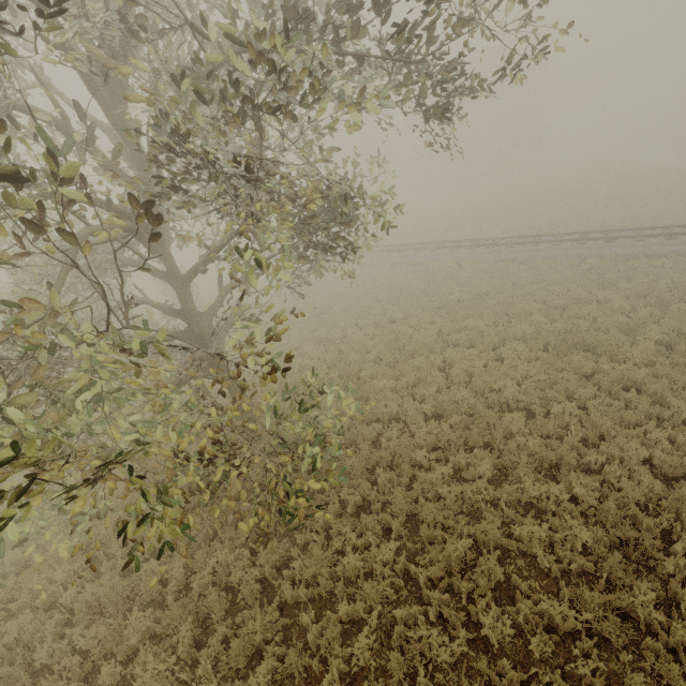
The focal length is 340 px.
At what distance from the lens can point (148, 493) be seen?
9.47 ft

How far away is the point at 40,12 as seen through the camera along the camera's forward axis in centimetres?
243

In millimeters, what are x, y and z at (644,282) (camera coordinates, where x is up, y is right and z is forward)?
(2426, 12089, 13742)

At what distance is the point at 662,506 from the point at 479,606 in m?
3.96

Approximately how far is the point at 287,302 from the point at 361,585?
54.3ft

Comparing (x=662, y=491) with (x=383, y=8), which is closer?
(x=383, y=8)

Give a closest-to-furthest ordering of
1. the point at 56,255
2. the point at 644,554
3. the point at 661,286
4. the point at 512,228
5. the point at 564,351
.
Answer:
the point at 644,554 < the point at 56,255 < the point at 564,351 < the point at 661,286 < the point at 512,228

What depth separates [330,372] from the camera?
12.4 metres

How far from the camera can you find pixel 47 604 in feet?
24.2

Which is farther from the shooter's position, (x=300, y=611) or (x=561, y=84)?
(x=561, y=84)

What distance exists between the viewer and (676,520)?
20.9 ft

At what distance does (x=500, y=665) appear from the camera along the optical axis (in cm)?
498

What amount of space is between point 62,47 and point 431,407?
10340 millimetres

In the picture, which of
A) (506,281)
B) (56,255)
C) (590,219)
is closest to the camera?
(56,255)

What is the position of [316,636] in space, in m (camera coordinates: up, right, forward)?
(-4.94, -0.44, 5.78)

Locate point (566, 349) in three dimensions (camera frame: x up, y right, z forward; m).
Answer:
(-0.23, 7.35, 11.28)

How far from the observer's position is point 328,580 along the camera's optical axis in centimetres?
661

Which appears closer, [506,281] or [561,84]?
[506,281]

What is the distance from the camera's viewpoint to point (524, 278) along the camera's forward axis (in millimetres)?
17406

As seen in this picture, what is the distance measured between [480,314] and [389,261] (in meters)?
11.5
